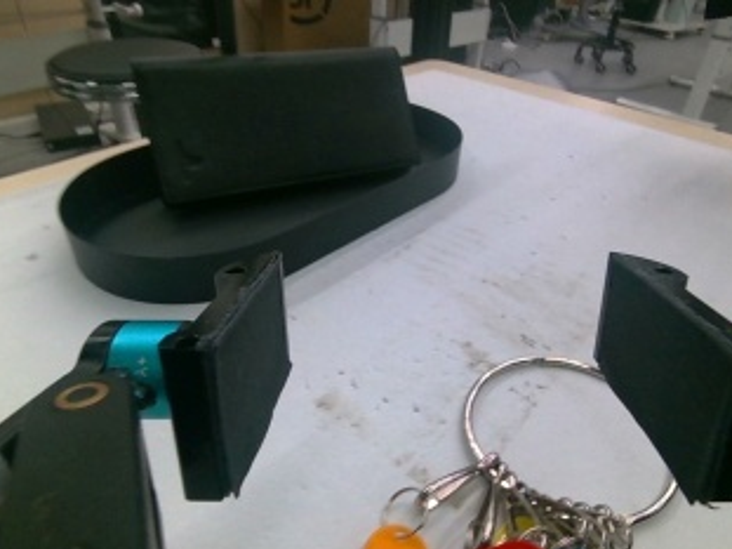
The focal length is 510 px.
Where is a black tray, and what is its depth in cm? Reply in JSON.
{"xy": [250, 227], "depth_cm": 32.9}
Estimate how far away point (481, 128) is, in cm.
49.7
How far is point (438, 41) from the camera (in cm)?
137.8
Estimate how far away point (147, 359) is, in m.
0.079
